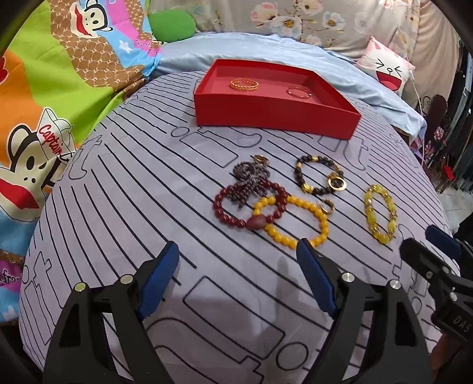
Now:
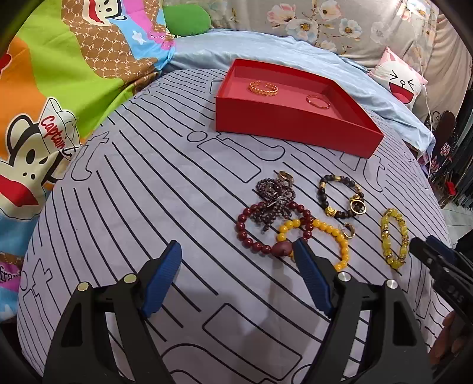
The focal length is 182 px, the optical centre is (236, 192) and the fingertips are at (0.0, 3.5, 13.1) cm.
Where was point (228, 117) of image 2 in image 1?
[207, 111]
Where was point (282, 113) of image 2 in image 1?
[259, 103]
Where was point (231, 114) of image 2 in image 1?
[210, 108]
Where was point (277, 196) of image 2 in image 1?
[250, 176]
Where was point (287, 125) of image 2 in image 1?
[262, 113]
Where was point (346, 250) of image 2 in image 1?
[325, 223]
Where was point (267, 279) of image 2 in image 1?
[242, 251]
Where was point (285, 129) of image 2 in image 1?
[262, 118]
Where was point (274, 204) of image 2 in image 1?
[247, 182]
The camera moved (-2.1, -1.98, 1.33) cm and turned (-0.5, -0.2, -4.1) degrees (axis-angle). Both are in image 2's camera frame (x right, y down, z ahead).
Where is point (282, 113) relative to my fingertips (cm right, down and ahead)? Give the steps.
Match in image 1: (259, 103)
Lens distortion: too large to triangulate
Depth by eye: about 19.2 cm
Right of the camera: about 5.4 cm
Down from the camera: about -9.1 cm
From the fingertips = (right, down, depth) - fingertips = (5.4, -9.1, 19.2) - (0.0, 3.5, 13.1) = (5.4, -12.6, 6.1) cm
Is that point where the fingertips would close? no
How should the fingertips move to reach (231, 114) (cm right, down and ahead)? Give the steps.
Match in image 1: (210, 108)
Lens distortion: too large to triangulate
Depth by eye: about 20.0 cm
Right of the camera: about -0.6 cm
Down from the camera: about -9.2 cm
From the fingertips = (right, down, depth) - fingertips = (-0.6, -9.2, 20.0) - (0.0, 3.5, 13.1) = (-0.6, -12.7, 6.9) cm
Is that point where the fingertips would close? no
